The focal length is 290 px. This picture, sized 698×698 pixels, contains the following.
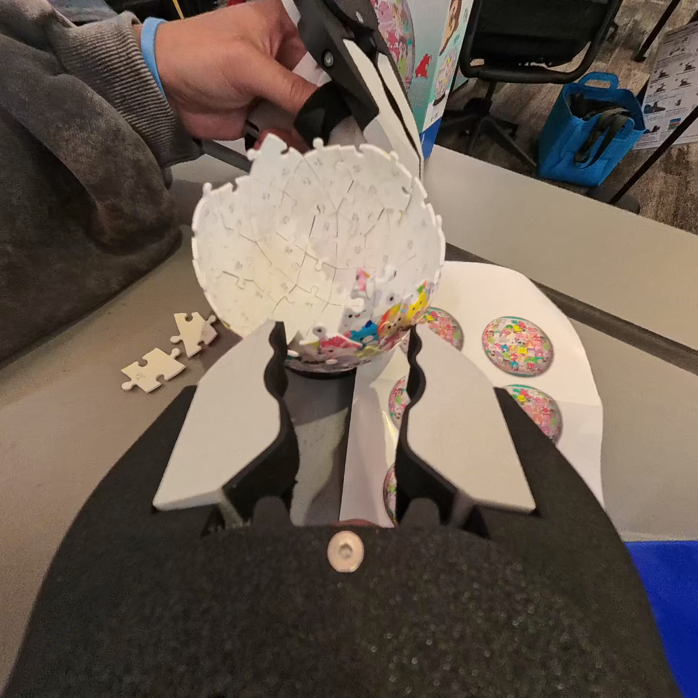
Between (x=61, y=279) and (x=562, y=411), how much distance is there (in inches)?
13.43

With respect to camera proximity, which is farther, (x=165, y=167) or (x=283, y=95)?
(x=165, y=167)

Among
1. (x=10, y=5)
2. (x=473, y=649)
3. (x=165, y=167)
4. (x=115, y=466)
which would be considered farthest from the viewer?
(x=165, y=167)

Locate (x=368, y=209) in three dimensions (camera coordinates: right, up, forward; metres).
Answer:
(0.012, 0.081, 0.170)

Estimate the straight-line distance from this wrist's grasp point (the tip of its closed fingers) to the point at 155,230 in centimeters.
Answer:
19.6

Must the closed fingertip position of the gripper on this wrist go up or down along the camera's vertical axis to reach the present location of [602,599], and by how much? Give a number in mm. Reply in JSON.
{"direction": "down", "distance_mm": 51}

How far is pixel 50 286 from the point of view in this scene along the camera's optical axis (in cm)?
19.9

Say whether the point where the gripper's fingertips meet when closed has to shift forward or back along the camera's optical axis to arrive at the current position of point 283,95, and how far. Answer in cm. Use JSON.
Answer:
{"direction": "forward", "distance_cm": 4.1}

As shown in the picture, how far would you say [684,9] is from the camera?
305.1 centimetres

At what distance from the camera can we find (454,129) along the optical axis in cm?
155.1

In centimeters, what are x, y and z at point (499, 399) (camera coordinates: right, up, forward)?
(4.4, -1.5, 8.6)

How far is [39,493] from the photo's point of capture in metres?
0.161

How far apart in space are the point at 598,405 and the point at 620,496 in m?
0.053

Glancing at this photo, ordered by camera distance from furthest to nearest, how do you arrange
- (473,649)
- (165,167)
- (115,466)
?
(165,167) > (115,466) > (473,649)

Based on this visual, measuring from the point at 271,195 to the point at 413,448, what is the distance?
0.517 ft

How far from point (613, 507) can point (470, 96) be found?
2.570 metres

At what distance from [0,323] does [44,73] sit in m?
0.149

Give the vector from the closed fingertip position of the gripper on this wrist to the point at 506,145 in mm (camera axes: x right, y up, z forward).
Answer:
(772, 987, 1291)

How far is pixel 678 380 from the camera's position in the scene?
0.693 ft

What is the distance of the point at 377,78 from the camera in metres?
0.182

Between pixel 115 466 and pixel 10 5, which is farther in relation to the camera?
pixel 10 5

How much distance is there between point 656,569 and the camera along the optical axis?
5.21 inches

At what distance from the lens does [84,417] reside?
0.183 m

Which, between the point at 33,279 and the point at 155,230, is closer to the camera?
the point at 33,279

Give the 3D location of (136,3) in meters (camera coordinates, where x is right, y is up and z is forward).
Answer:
(-0.577, 0.939, 0.795)

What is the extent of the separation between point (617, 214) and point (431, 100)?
0.225 metres

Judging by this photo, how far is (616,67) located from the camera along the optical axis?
7.586 feet
